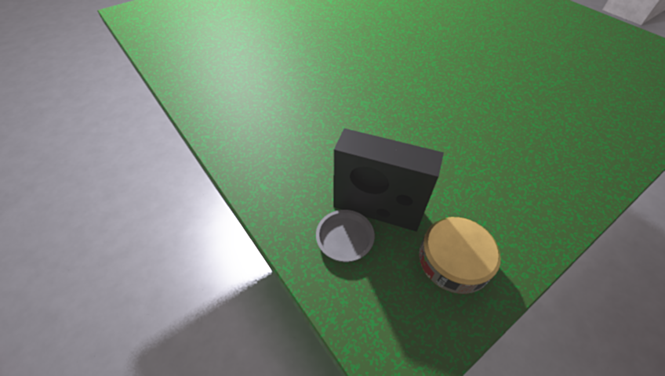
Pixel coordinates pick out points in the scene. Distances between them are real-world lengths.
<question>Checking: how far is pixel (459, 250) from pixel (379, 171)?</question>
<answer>12.5 cm</answer>
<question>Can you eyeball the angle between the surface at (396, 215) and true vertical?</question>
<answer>0 degrees</answer>
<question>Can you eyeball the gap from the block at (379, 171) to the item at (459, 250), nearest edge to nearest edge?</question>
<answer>1.3 cm</answer>
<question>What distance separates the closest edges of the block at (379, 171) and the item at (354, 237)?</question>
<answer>0.4 cm</answer>
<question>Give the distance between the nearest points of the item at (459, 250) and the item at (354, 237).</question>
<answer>5.6 cm</answer>
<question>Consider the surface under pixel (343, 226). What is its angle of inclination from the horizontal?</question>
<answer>0 degrees</answer>
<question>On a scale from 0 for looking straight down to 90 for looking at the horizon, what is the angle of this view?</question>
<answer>37 degrees</answer>
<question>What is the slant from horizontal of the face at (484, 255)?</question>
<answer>0 degrees</answer>
